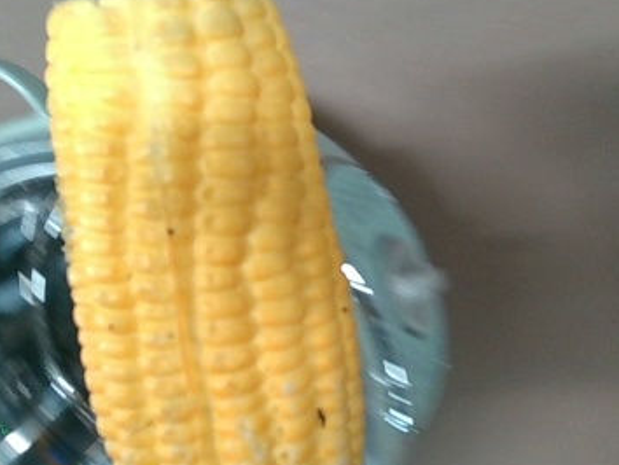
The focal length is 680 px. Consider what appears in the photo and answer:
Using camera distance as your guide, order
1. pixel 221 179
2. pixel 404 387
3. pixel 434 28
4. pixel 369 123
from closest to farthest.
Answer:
1. pixel 221 179
2. pixel 404 387
3. pixel 434 28
4. pixel 369 123

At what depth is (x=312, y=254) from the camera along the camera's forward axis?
0.115 meters

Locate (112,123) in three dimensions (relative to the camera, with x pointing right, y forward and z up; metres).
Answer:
(-0.031, 0.105, 0.017)

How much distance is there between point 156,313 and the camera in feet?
0.366

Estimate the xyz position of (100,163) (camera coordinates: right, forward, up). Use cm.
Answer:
(-3.3, 10.6, 1.1)

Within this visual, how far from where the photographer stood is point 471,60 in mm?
324

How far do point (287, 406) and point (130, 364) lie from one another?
27mm

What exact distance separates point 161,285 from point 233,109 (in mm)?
31

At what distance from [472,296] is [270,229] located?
26.8 centimetres

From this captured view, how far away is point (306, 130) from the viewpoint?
0.377ft

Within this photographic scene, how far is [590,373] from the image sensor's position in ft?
1.161

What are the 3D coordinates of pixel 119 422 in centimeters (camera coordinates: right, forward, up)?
(-3.2, 11.5, -3.2)

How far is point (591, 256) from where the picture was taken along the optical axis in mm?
336

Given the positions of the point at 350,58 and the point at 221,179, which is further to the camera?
the point at 350,58

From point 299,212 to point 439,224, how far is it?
249 mm

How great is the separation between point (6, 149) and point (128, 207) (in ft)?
0.602

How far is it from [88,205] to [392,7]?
25.3 centimetres

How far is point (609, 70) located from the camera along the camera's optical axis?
1.010ft

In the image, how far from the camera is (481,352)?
368 millimetres

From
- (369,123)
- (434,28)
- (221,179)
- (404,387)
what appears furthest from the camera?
(369,123)

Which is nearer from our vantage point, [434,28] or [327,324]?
[327,324]

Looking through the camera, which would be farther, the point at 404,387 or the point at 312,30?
the point at 312,30

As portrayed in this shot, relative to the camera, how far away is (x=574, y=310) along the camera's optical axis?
1.136ft
